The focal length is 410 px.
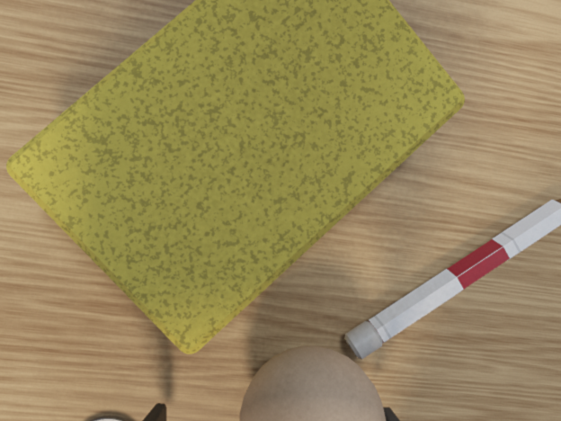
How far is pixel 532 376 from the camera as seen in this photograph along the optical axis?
14.3 centimetres

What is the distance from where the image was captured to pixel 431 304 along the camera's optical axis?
12.8 cm

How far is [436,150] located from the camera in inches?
5.35

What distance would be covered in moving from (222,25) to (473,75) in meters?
0.087

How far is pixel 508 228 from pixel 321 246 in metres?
0.065

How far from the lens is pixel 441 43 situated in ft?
0.443

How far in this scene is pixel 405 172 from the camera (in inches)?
5.30

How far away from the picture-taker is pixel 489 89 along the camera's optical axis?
138 millimetres

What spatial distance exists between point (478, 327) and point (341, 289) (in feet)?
0.165

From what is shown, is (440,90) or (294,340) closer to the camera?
(440,90)

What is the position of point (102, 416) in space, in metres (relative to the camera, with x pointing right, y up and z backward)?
(-0.054, -0.063, -0.125)

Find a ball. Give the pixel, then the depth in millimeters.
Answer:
[311,392], 99 millimeters

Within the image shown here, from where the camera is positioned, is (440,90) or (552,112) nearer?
(440,90)

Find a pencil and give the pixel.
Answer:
[455, 279]

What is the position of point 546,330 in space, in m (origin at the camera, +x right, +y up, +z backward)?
(0.092, -0.042, -0.143)

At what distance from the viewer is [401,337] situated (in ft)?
0.447

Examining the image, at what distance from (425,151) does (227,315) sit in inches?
3.29

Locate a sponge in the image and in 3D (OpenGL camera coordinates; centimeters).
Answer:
(234, 147), at (-1.1, 1.5, -9.9)

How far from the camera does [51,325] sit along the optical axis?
0.122 m
